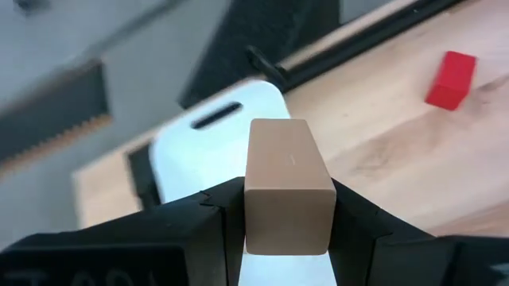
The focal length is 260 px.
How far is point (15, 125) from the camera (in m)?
1.743
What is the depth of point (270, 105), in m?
0.248
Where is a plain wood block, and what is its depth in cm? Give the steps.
Location: (290, 191)
Edge pixels: (245, 187), (333, 187)
Span in pixels = 333 - 245 = 88 px
True span ~ 2.8 cm
Depth = focal length * true span / span in pixels = 260 * 2.8 / 88 = 8.3 cm
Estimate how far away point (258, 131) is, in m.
0.120
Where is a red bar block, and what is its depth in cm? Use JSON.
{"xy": [449, 90], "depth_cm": 25.0}
